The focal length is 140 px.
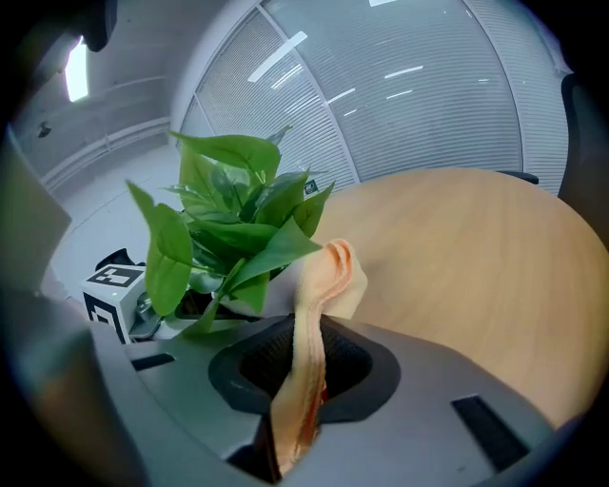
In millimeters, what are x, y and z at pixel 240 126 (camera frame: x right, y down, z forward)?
(-573, -1014, 982)

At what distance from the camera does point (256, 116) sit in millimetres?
871

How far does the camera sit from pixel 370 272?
19.5 centimetres

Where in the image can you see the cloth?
(328,276)

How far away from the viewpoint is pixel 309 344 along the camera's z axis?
89 millimetres

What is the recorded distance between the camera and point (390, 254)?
20.5cm

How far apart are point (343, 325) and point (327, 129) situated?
3.350ft

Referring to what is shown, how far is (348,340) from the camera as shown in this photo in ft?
0.228

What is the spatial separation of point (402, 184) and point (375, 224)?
0.319 m

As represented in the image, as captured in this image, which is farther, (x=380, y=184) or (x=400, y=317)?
(x=380, y=184)

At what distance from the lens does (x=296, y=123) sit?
801 millimetres

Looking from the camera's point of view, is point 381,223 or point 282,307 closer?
point 282,307

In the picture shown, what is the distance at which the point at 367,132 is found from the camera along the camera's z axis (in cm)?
66.5

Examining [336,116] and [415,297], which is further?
[336,116]

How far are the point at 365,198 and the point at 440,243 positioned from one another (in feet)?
1.176

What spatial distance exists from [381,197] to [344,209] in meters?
0.128

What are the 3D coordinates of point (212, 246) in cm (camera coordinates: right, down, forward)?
(-8.0, 0.3, 11.1)

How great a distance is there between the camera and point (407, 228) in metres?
0.236
